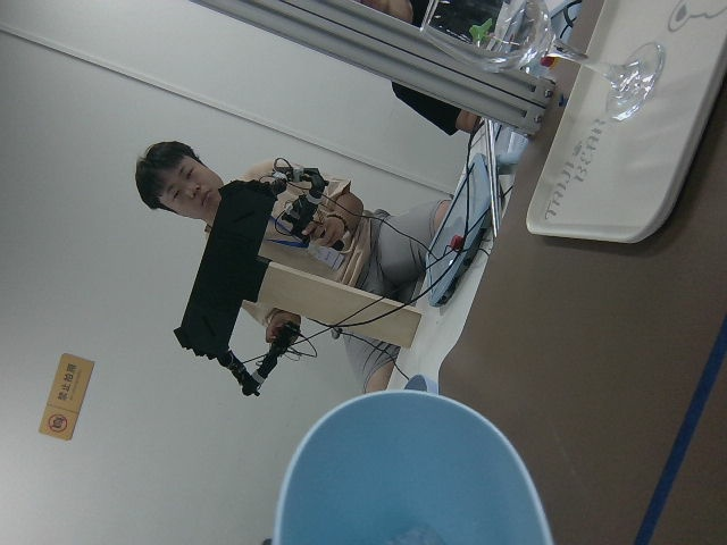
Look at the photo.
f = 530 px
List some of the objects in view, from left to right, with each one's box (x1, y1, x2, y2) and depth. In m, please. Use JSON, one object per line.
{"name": "yellow sign", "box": [39, 354, 94, 441], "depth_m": 2.447}
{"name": "clear wine glass", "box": [421, 0, 666, 120], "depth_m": 0.436}
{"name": "white tray", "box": [527, 0, 727, 243], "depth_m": 0.472}

